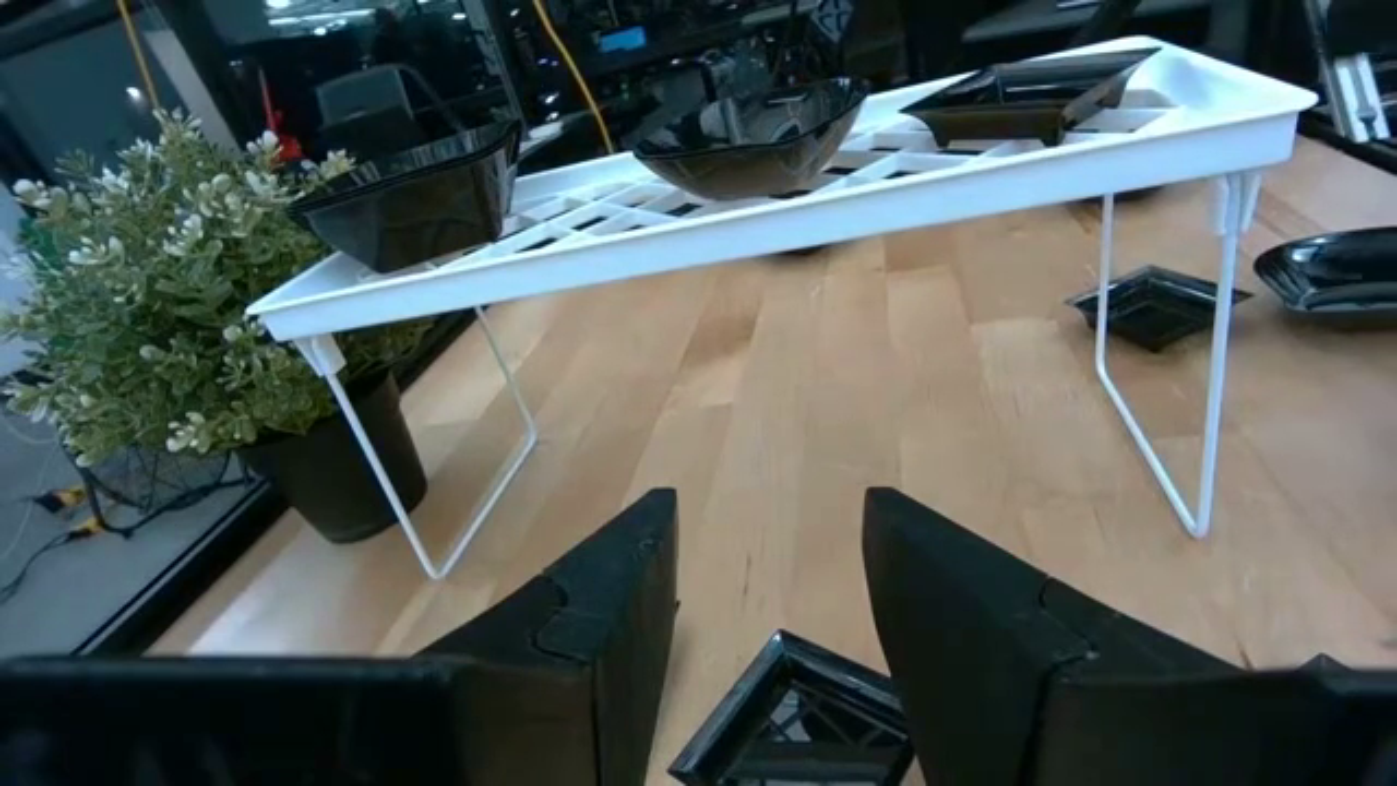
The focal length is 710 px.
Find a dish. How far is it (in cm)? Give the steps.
Pixel: (773, 151)
Endpoints: (647, 166), (847, 129)
Apparent size = √((847 − 647)² + (166 − 129)²) = 203 px
Physical size ≈ 6.9 cm
Depth = focal length × physical size ÷ apparent size = 710 × 6.9 ÷ 203 = 24.1 cm
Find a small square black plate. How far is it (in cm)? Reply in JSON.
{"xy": [1162, 304], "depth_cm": 36.3}
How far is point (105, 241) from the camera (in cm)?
28.3
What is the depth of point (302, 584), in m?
0.371
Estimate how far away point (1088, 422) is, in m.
0.330
